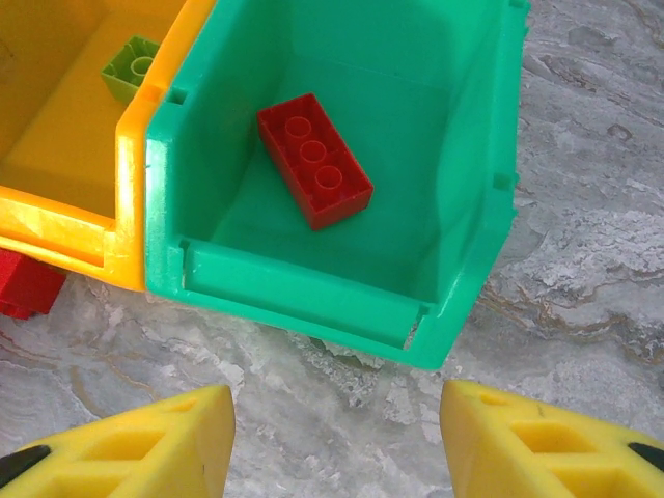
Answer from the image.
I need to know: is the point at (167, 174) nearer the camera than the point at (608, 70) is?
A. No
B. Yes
B
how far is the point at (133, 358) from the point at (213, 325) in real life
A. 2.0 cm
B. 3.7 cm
B
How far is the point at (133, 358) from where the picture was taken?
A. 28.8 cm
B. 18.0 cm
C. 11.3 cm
B
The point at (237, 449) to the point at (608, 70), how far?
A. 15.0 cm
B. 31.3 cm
B
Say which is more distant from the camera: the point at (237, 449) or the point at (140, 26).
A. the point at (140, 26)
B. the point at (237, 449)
A
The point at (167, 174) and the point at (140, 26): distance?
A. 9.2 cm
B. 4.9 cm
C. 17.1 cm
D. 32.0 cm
C
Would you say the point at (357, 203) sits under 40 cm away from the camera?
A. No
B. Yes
B
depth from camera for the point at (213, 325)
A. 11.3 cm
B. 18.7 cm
B
